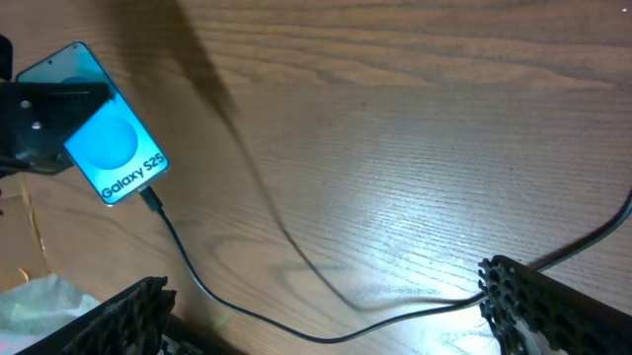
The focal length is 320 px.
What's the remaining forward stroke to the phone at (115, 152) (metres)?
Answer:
0.200 m
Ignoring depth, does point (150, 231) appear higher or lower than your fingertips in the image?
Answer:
higher
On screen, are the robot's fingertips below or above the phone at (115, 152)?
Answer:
below
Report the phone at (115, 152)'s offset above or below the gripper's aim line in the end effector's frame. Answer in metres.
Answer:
down 0.030 m
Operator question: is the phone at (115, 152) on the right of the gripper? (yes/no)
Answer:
no
